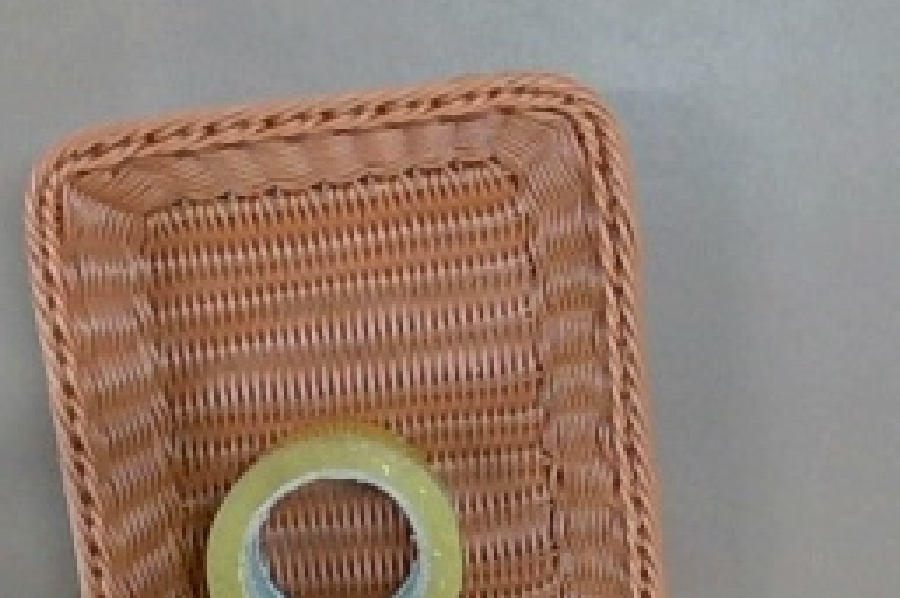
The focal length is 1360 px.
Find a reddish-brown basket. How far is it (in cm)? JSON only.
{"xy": [411, 264], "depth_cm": 60.2}
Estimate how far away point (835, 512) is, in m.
0.63
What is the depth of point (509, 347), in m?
0.61
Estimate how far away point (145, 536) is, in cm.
60.1
